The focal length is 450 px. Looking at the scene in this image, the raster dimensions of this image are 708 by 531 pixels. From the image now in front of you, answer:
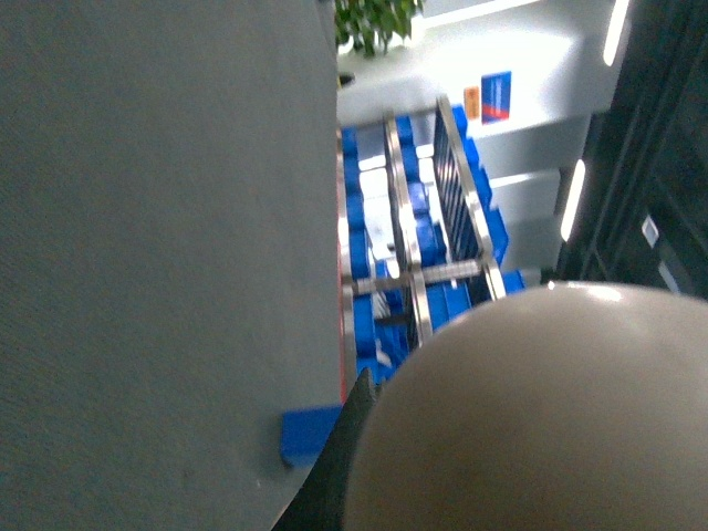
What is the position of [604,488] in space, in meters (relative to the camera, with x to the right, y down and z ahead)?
(0.033, 0.029, 0.060)

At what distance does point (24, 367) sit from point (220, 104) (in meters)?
0.352

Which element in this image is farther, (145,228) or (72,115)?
(145,228)

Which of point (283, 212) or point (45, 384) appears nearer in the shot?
point (45, 384)

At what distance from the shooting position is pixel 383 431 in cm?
8.2

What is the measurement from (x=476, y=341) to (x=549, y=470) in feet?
0.085

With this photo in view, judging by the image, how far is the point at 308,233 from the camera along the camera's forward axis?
75.2 centimetres

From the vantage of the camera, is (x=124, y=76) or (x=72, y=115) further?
(x=124, y=76)

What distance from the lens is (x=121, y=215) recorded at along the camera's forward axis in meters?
0.276

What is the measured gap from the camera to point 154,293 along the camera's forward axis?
0.977 ft

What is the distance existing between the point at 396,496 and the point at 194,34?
480 mm

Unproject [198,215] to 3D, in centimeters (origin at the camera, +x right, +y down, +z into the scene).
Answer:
(-14.4, -5.1, 38.0)

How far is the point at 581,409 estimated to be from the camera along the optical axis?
0.067 m

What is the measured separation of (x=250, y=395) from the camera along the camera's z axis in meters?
0.425

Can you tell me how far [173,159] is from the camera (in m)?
0.351

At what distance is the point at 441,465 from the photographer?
70 millimetres

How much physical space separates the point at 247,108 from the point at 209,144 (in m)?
0.149

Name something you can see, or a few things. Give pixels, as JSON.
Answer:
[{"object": "steel shelf rack", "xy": [426, 249]}]
